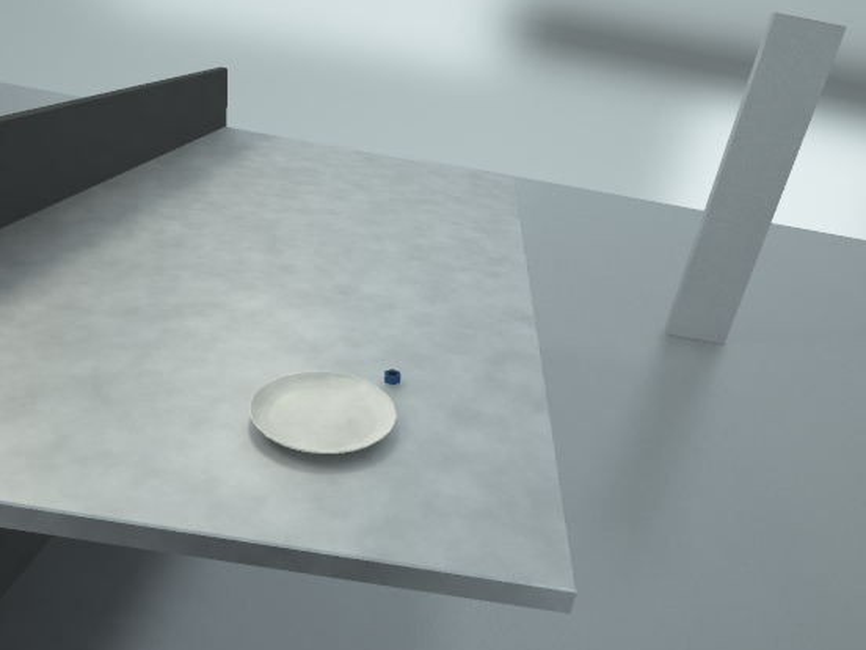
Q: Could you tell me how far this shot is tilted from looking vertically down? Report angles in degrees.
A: 65
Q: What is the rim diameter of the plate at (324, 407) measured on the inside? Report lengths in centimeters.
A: 15.5
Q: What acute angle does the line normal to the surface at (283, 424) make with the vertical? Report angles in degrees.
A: 1
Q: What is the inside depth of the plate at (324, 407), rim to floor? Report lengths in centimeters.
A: 1.1
